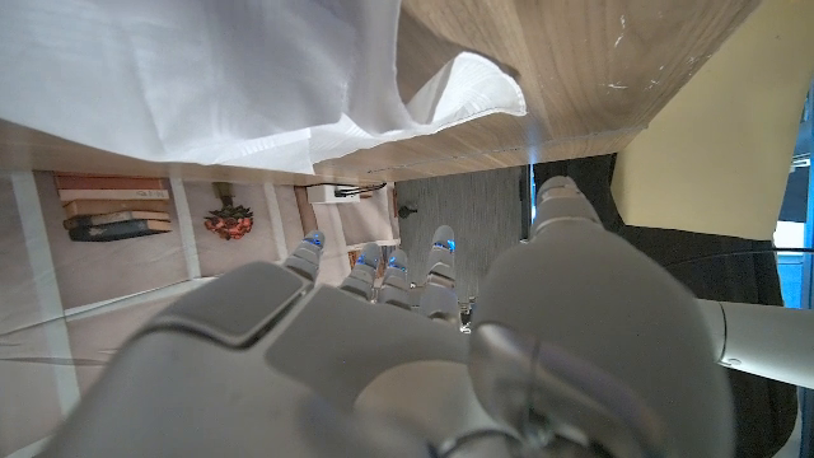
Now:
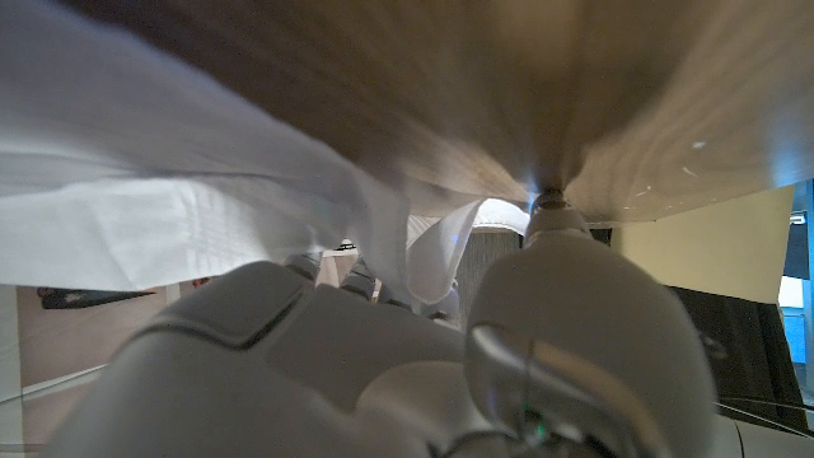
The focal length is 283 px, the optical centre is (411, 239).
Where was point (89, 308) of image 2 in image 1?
[113, 242]
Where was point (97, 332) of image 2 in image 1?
[122, 264]
